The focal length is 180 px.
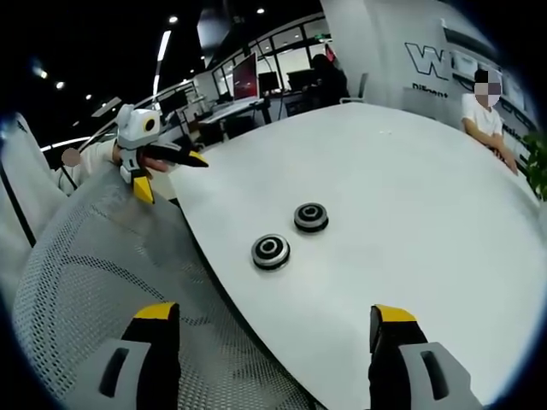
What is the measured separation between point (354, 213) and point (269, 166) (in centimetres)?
21.7

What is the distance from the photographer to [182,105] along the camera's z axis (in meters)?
2.294

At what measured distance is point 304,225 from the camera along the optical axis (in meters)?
0.216

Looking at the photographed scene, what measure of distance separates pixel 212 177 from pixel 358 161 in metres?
0.332

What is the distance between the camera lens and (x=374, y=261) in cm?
17.3

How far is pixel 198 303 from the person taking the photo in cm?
17.4

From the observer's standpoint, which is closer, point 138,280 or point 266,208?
point 138,280

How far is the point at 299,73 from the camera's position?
190.2 centimetres

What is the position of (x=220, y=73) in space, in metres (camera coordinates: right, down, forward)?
(-1.361, -3.525, 3.246)

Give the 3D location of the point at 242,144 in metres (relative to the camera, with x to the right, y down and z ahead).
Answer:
(-0.107, -0.234, 0.543)

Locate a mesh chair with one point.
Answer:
(102, 282)

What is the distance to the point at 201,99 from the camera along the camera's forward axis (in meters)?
2.780

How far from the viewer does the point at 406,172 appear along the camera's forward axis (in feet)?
0.902

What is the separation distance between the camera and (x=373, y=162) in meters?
0.318

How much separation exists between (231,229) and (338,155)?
27.3 centimetres

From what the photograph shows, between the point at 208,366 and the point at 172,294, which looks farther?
the point at 172,294

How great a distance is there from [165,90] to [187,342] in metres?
5.055

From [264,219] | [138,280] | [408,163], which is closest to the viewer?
[138,280]

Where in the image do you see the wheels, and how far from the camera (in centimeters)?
[271,252], 19.1 centimeters
